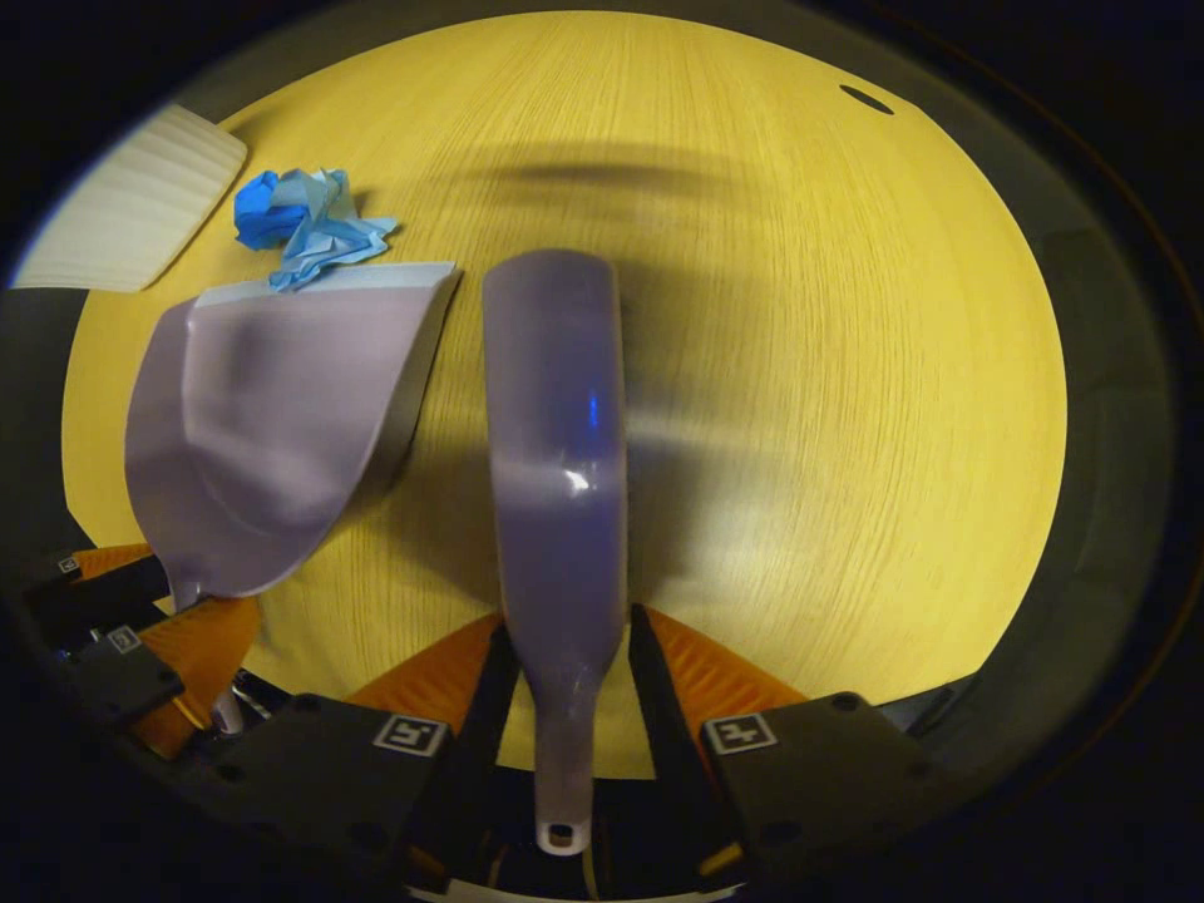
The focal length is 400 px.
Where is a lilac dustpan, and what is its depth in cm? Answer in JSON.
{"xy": [553, 334], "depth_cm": 10.2}
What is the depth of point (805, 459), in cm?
13.8
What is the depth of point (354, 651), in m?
0.17
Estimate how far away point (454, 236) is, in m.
0.14
